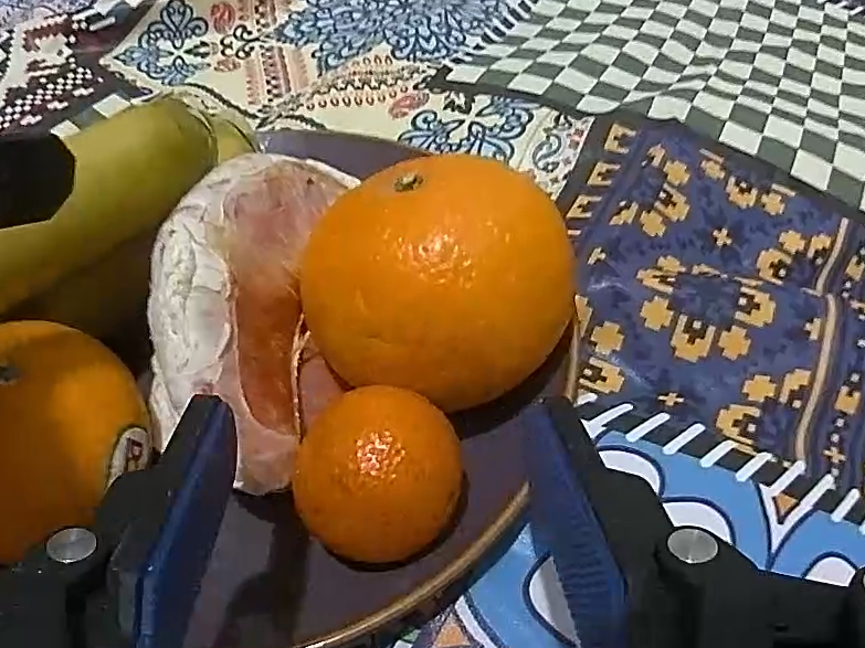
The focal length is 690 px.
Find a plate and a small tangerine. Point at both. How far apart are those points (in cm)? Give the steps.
Plate: at (396, 604), depth ≈ 12.2 cm
Small tangerine: at (378, 471), depth ≈ 12.8 cm
Offset across the image ≈ 2.7 cm
Depth offset = 12.8 - 12.2 = 0.6 cm
Distance = √(offset across the image² + depth offset²) = √(2.7² + 0.6²) = 2.8 cm
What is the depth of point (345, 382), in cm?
17.4
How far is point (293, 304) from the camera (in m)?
0.176
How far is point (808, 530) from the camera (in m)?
0.134
